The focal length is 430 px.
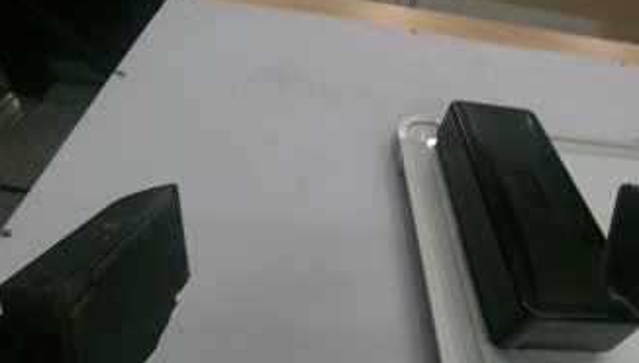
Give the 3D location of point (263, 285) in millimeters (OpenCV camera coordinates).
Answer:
(-22, 42, 172)

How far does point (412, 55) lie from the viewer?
32.7cm

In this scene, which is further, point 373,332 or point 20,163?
point 20,163

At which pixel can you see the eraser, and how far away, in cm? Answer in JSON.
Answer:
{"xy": [524, 214], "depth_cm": 16.5}

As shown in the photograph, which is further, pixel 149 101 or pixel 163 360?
pixel 149 101

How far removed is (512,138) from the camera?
0.201 meters

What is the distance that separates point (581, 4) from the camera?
791 millimetres

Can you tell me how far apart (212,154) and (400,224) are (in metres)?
0.102

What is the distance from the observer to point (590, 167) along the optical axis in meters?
0.239

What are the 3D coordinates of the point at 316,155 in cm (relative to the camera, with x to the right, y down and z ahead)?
(-0.1, -1.4, 23.1)

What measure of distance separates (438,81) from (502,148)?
124 millimetres

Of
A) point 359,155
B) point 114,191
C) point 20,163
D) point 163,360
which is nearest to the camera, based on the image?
point 163,360

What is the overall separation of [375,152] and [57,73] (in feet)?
4.242

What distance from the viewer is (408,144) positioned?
0.229 m

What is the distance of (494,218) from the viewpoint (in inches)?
6.42

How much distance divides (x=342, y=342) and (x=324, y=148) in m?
0.111

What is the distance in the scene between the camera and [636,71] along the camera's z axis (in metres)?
0.365

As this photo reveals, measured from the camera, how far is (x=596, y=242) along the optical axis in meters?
0.159
